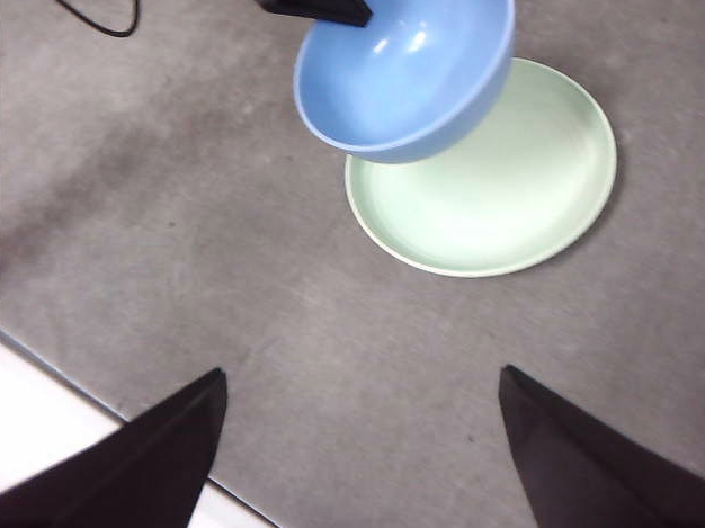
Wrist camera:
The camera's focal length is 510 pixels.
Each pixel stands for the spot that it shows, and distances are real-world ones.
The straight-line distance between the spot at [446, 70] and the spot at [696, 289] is 22cm.
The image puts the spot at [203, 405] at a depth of 11cm.
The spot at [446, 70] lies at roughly 34cm from the camera.
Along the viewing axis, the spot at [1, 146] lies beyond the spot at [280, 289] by 16cm.
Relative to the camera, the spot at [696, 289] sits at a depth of 33cm.
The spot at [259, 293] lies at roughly 41cm from the camera.
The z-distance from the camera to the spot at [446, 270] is 36cm.
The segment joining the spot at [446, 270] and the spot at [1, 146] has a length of 51cm.
